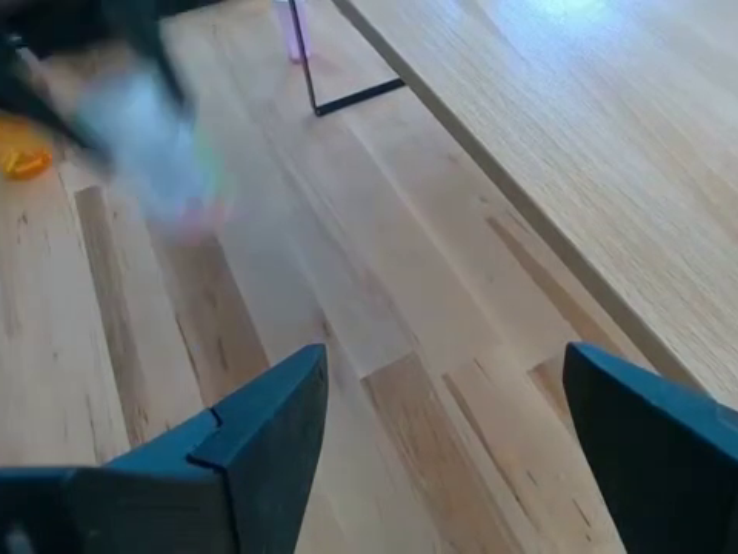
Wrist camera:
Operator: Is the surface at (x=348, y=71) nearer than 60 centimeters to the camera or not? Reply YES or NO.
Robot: YES
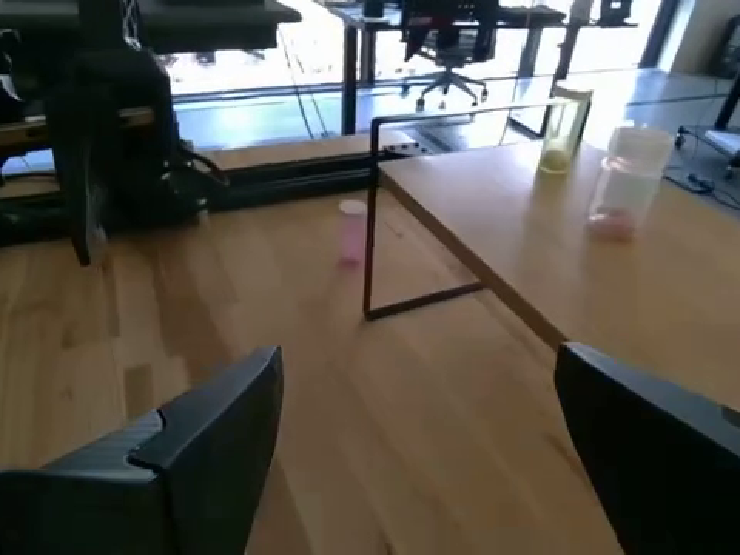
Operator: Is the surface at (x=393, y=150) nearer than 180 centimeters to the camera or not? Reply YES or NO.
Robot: YES
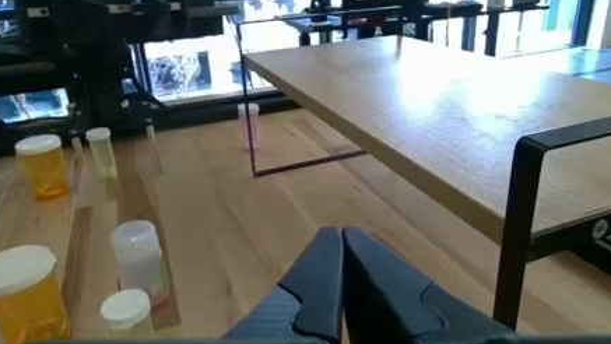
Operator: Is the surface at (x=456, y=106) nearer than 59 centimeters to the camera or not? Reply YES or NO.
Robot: YES
